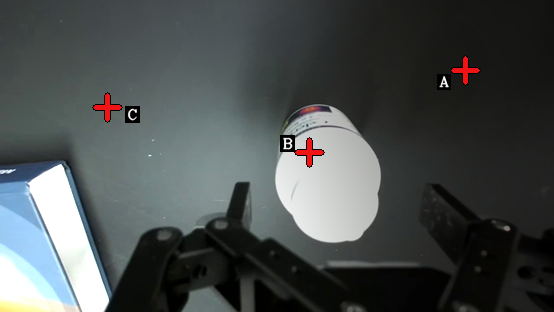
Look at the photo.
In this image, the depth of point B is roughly 15 centimetres.
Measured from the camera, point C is 23 centimetres away.
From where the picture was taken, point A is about 22 centimetres away.
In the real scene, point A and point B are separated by 14 centimetres, point to point.
